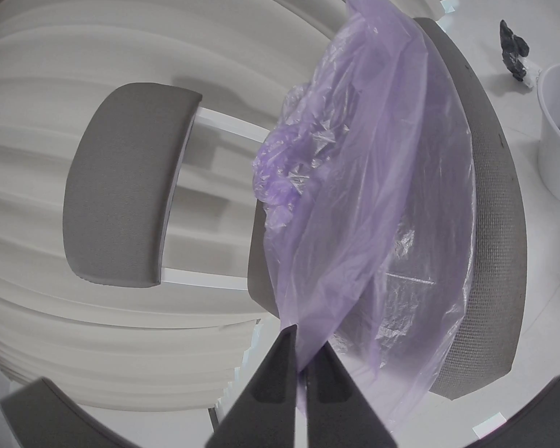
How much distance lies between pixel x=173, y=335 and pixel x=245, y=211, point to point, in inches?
33.2 inches
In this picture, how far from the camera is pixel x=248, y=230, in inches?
24.5 inches
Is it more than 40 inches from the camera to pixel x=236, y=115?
no
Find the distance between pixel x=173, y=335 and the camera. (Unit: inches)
34.2 inches
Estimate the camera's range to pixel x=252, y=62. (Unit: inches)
14.7 inches
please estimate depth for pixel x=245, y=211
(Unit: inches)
24.7 inches
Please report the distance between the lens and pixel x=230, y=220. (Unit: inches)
23.4 inches
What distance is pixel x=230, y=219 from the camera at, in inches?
23.4 inches
